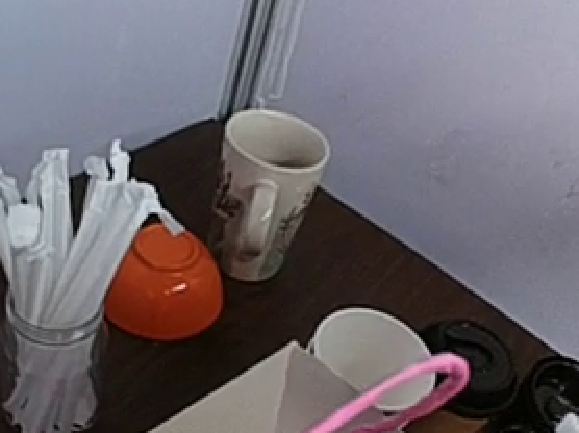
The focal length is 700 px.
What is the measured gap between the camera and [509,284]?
0.775m

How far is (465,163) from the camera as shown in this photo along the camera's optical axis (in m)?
0.757

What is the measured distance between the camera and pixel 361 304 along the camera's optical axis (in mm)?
674

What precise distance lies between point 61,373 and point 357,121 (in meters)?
0.509

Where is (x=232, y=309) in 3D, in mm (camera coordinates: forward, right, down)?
(624, -51, 83)

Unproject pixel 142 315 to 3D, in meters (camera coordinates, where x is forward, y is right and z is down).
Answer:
(0.561, -0.120, 0.081)

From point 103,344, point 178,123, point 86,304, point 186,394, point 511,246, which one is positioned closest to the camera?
point 86,304

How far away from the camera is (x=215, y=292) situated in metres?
0.597

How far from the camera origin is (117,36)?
665 millimetres

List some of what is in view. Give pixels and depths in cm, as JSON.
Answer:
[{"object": "cream mug", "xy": [267, 192], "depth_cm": 57.4}]

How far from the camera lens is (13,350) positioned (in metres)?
0.413

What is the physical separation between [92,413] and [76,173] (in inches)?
12.57

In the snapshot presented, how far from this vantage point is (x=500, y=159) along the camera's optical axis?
73.0 centimetres

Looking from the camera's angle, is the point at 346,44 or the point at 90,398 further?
the point at 346,44

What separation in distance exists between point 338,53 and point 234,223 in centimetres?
29.7

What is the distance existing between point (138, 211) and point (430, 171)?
0.480 metres

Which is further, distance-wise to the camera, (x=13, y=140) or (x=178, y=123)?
(x=178, y=123)

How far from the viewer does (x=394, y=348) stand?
0.473 metres
